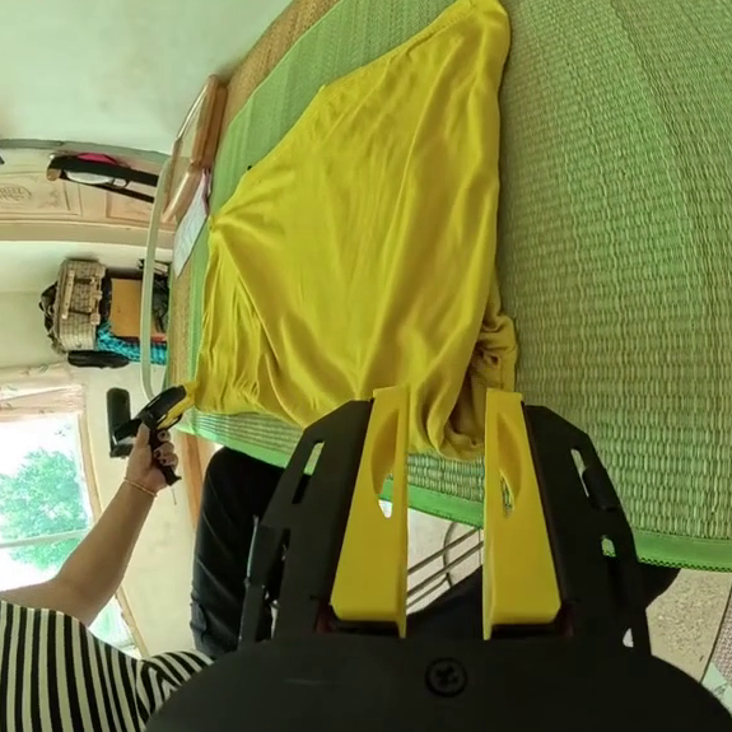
Q: Which object lies further away from the lens, pixel [671, 619] or pixel [536, 265]?
[A] pixel [671, 619]
[B] pixel [536, 265]
A: A
Q: is pixel [209, 279] closer than 400 mm to the camera
[A] No
[B] Yes
A: A
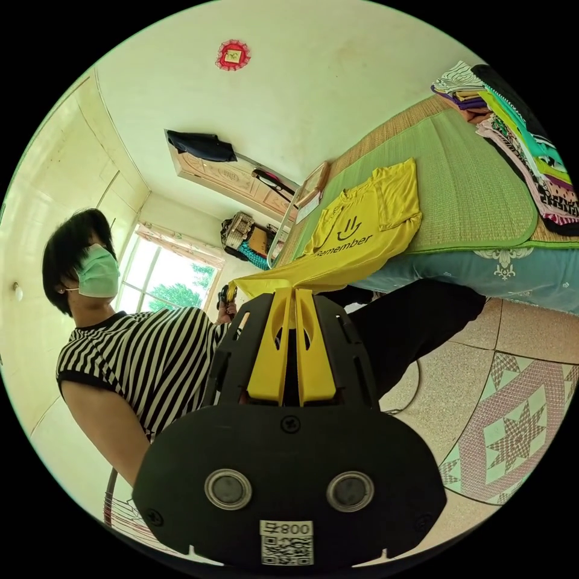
Q: Which object lies further away from the lens, pixel [271, 224] or pixel [284, 158]?
[A] pixel [271, 224]
[B] pixel [284, 158]
A: A
Q: is pixel [176, 232] closer than 2600 mm to the camera
[A] No
[B] Yes
A: A
